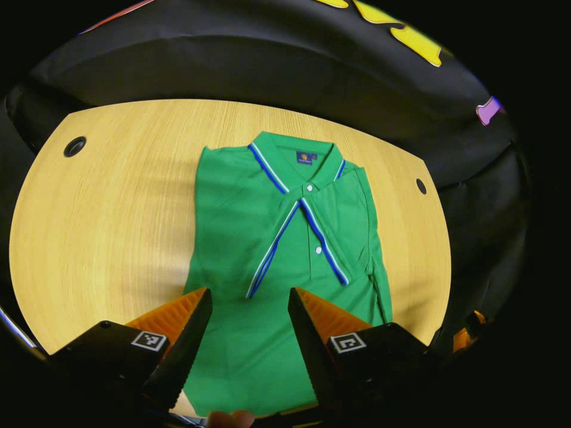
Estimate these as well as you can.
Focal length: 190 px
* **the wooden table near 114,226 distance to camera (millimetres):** 171
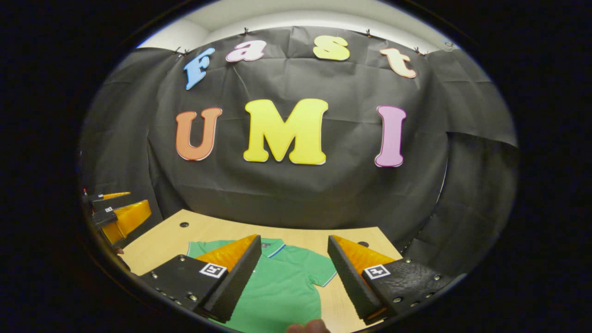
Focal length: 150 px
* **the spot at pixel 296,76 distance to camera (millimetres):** 578
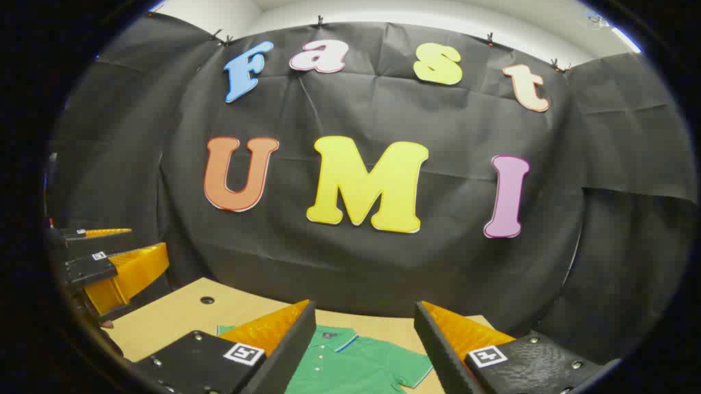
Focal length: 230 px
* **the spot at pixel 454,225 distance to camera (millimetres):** 631
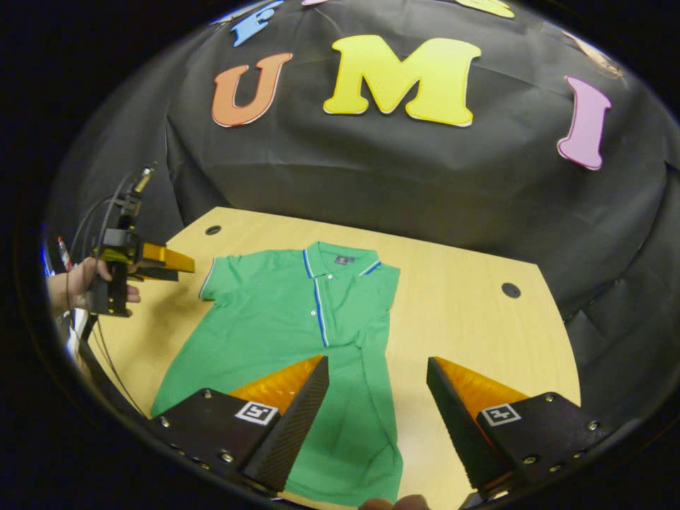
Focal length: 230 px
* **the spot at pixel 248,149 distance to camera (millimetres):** 591
